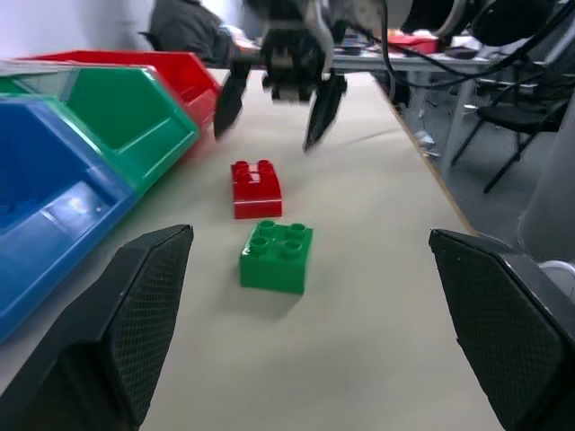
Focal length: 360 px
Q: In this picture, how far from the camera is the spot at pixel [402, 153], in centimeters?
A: 34.3 cm
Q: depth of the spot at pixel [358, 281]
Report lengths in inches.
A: 7.3 in
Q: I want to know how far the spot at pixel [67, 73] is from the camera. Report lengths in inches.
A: 10.9 in
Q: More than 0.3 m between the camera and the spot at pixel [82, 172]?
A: no
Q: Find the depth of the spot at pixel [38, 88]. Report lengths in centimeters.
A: 28.2 cm
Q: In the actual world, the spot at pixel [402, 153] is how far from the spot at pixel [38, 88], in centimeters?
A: 32.3 cm
